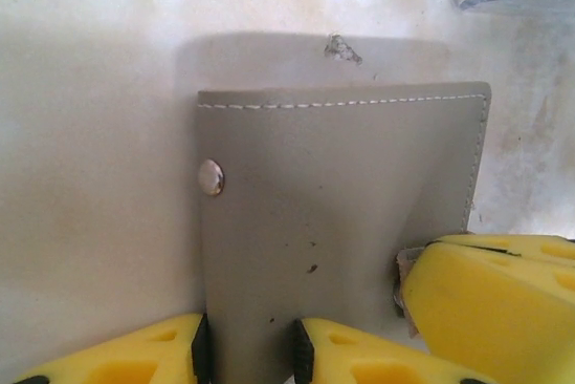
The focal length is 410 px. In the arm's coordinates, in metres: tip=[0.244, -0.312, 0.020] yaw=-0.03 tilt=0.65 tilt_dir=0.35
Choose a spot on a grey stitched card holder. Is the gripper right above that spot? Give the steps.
Grey stitched card holder: pixel (345, 176)
Where the gripper would land: (254, 335)
Gap right in the picture ≈ 0.014 m
Gap up in the picture ≈ 0.036 m
Picture right, in the arm's axes = (cos(yaw), sin(yaw)) = (cos(-0.03), sin(-0.03)) = (1.000, -0.030)
Picture up, in the arm's axes = (-sin(yaw), cos(yaw)) = (0.030, 1.000)
Move = gap right · picture right + gap up · picture up = 0.014 · (1.000, -0.030) + 0.036 · (0.030, 1.000) = (0.015, 0.036) m
New position = tip + move = (0.244, -0.312) + (0.015, 0.036) = (0.259, -0.276) m
Length of the move = √(0.015² + 0.036²) = 0.039 m
Lined up (within 0.02 m)? 0.039 ≥ 0.02, so no
